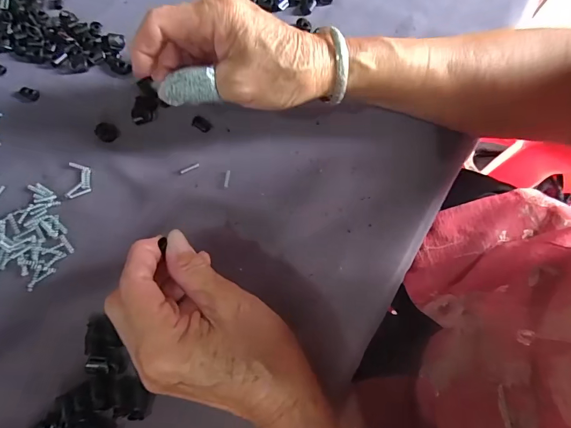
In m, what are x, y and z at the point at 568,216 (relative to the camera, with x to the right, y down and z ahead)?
(0.286, 0.003, 0.392)

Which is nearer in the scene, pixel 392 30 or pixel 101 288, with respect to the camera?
pixel 101 288

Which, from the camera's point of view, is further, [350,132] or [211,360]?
[350,132]

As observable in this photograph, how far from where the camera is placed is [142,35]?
24.6cm

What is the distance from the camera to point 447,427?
28.7cm

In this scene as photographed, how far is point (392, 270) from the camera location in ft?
0.945

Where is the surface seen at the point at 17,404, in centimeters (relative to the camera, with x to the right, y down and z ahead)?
(-16.4, 11.7, 23.8)

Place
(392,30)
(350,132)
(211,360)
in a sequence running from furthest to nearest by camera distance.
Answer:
(392,30) → (350,132) → (211,360)

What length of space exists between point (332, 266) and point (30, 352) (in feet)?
0.681

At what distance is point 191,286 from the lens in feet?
0.722

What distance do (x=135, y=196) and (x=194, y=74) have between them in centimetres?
10.4

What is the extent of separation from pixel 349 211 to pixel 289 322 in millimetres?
96

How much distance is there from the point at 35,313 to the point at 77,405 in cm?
6.8

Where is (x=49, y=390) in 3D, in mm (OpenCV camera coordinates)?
(-146, 110, 241)

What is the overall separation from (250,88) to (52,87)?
0.633ft

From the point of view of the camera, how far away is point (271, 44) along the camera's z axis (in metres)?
0.246

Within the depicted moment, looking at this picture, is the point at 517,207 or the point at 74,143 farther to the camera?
the point at 517,207

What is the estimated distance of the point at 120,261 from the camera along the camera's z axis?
0.275 m

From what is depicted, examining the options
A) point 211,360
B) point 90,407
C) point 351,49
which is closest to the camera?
point 211,360

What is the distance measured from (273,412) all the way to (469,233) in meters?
0.294

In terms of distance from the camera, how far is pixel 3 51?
1.104 feet

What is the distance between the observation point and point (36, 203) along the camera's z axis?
0.289 m

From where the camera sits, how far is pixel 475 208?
41.0 cm
